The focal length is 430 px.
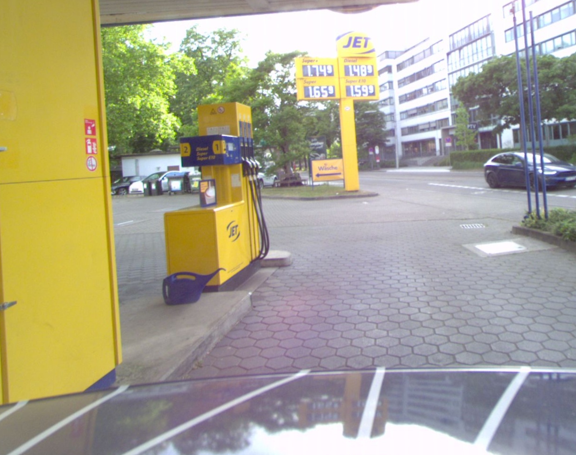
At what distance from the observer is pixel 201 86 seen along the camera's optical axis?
58567 millimetres

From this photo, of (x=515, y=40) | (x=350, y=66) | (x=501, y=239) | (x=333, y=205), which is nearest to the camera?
(x=515, y=40)

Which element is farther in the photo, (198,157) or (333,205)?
(333,205)

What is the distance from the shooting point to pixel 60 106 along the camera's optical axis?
9.02 ft

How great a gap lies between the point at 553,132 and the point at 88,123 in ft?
162

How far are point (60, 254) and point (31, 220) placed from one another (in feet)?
0.92

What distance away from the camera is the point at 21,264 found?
8.36ft

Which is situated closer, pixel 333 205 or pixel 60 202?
pixel 60 202

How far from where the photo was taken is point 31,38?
2.54m

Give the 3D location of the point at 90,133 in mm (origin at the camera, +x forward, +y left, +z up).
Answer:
(2985, 1202, 614)

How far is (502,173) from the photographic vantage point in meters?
17.6

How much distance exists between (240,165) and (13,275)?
3.68m

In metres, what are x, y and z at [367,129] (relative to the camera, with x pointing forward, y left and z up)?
(61.01, -11.91, 14.24)

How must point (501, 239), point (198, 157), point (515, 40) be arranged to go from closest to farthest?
1. point (198, 157)
2. point (515, 40)
3. point (501, 239)

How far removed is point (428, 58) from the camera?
6460cm

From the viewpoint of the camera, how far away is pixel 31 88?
255cm

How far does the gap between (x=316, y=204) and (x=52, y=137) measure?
52.2ft

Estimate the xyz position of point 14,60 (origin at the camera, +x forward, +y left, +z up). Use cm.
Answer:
(244, 136, 87)

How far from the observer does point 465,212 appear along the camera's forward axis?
12360 mm

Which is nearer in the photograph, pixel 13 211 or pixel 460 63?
pixel 13 211

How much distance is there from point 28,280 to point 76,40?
56.7 inches

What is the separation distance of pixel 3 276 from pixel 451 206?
13.7m

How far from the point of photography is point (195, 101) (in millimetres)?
62324
